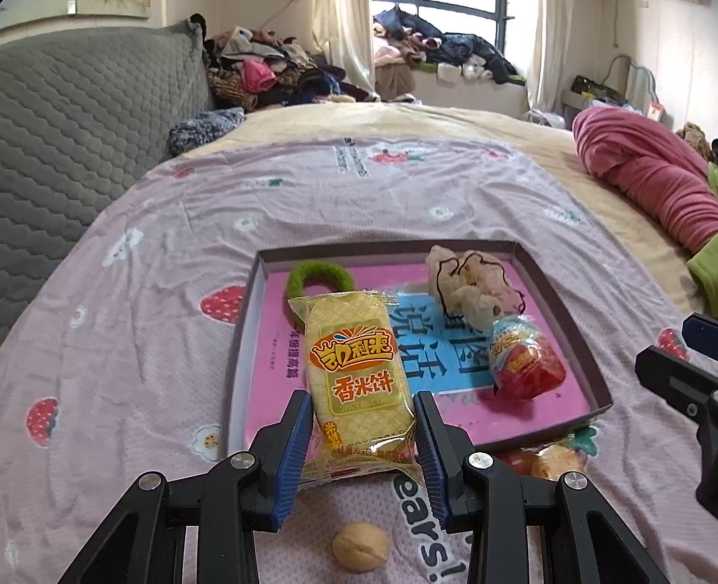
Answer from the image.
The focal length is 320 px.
Query: depth of the yellow rice-cracker packet at (353, 371)
I need it in inches.
Result: around 4.9 in
Query: From the camera, how far is the pink-lined tray at (547, 292) in inches?
Result: around 11.8 in
Query: If I'm looking through this camera, how far away is the walnut at (360, 548) in inches?
Result: around 5.6 in
Query: How far does the spot at (323, 159) lie from the point of view of this shot in inches?
Result: around 24.5 in
Query: Could you work out the distance between the yellow rice-cracker packet at (353, 371) and the spot at (400, 368) in inches?
Result: around 0.7 in
